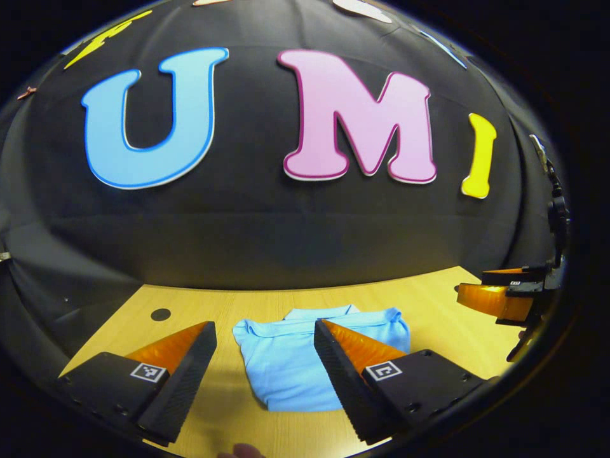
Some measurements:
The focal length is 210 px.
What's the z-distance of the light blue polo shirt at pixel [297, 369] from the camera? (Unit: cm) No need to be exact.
26 cm.
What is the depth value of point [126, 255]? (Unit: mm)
363 mm.
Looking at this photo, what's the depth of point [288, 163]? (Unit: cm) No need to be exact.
34 cm.
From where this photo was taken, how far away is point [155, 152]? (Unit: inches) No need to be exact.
11 in.
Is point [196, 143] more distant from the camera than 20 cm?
Yes.
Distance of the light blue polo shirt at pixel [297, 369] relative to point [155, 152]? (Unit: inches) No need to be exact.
20 in.
